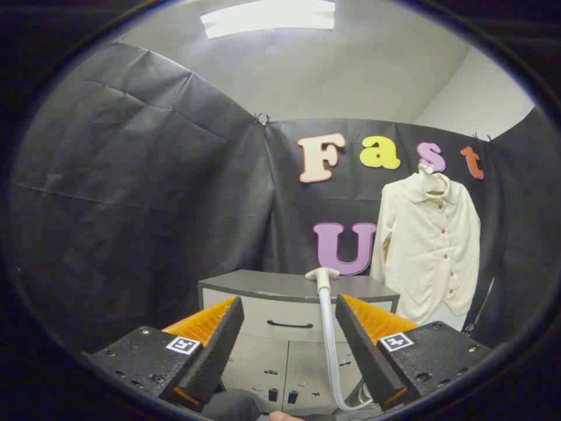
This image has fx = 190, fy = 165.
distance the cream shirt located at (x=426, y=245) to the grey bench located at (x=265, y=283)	52.5cm
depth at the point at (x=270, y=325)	38.0cm
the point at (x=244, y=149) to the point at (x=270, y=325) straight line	87.5cm
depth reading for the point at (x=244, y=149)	92.2cm
